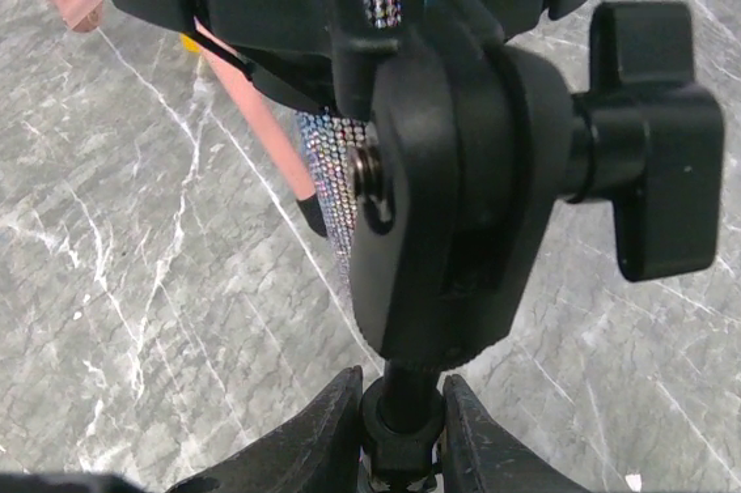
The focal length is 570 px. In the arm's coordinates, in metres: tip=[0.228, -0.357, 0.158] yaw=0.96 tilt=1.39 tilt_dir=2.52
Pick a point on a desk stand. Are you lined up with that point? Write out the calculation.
Desk stand: pixel (452, 222)
Going straight down, the gripper lands at: (404, 383)
Error right in the picture: about 0.002 m
Error up in the picture: about -0.013 m, after correcting for the viewing angle (in raw pixels, the point is above the landing spot)
Picture right, in the arm's axes = (cos(yaw), sin(yaw)) = (cos(0.96), sin(0.96)) = (0.574, 0.819)
Picture up, in the arm's axes = (-sin(yaw), cos(yaw)) = (-0.819, 0.574)
Move = error right * picture right + error up * picture up = 0.002 * (0.574, 0.819) + (-0.013) * (-0.819, 0.574) = (0.012, -0.006) m
Target = tip + move = (0.228, -0.357) + (0.012, -0.006) = (0.240, -0.363) m
Distance to move = sqrt(0.012^2 + (-0.006)^2) = 0.013 m
Lined up (within 0.02 m)? 0.013 < 0.02, so yes
